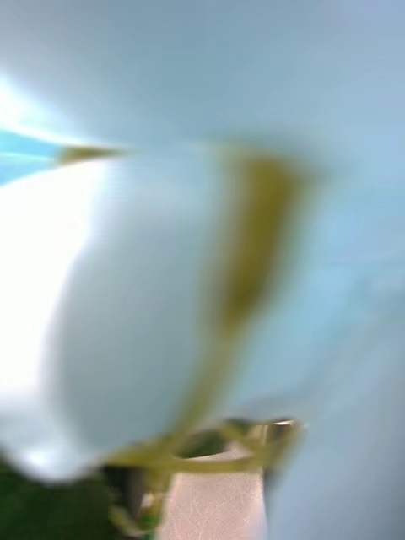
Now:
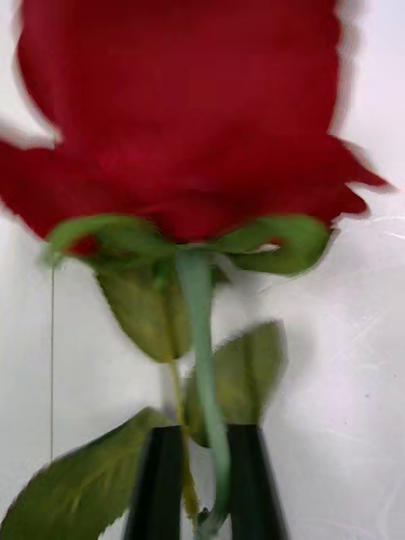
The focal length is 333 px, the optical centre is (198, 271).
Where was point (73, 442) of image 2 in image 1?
out of view
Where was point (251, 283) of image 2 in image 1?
out of view
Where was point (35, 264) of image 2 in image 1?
out of view
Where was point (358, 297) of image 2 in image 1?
[94, 249]
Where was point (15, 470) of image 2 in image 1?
out of view
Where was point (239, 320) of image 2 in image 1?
out of view
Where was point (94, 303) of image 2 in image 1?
out of view
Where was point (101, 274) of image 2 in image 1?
out of view
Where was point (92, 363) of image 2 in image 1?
out of view
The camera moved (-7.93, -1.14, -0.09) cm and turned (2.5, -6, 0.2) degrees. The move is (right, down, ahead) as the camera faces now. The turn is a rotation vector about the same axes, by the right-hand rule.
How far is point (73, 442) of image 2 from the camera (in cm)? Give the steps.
Match in image 1: out of view, so can't triangulate
Depth ≈ 11.8 cm
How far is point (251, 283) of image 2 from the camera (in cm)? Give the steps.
Match in image 1: out of view, so can't triangulate
Depth ≈ 11.9 cm
